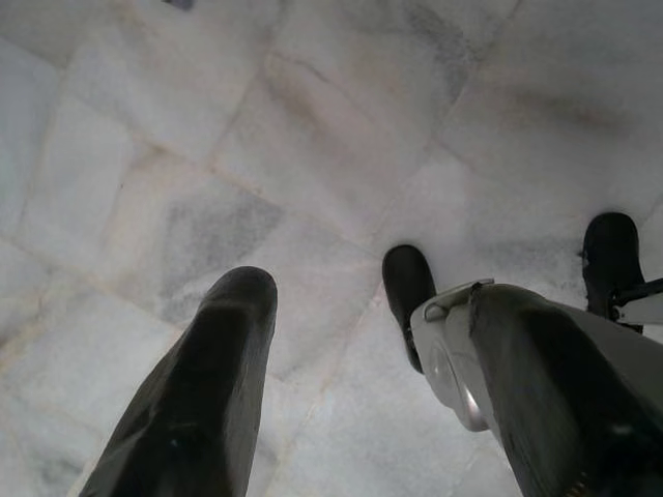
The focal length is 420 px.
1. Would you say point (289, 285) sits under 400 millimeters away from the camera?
no
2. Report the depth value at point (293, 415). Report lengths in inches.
roughly 26.6 inches
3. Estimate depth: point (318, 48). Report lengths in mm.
roughly 635 millimeters
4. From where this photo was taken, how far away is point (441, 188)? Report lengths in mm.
roughly 630 millimeters
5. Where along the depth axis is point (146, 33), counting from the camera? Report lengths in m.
roughly 0.659 meters
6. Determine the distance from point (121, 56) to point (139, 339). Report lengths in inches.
roughly 17.7 inches
